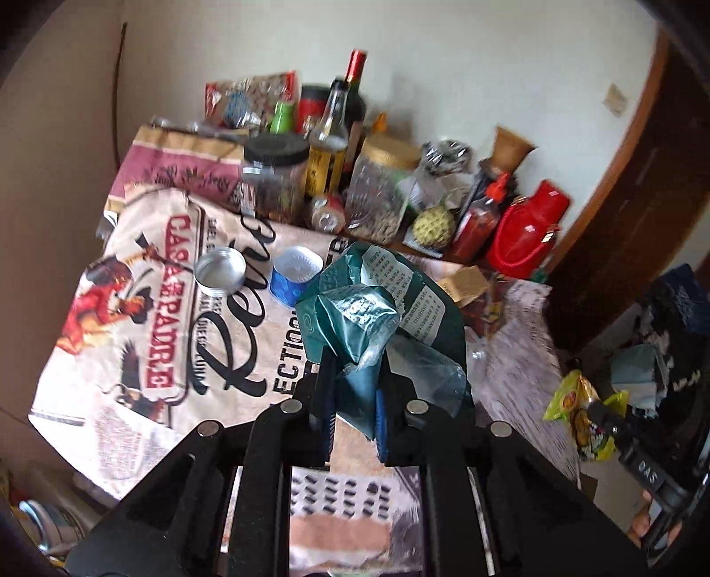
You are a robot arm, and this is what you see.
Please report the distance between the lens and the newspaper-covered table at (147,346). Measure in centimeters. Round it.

About 24cm

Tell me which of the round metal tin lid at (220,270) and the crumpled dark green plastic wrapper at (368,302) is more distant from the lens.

The round metal tin lid

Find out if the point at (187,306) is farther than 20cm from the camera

Yes

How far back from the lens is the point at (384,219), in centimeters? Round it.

About 41cm

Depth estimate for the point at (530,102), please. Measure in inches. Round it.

About 18in

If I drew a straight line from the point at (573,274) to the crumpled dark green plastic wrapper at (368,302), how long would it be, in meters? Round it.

About 1.84m

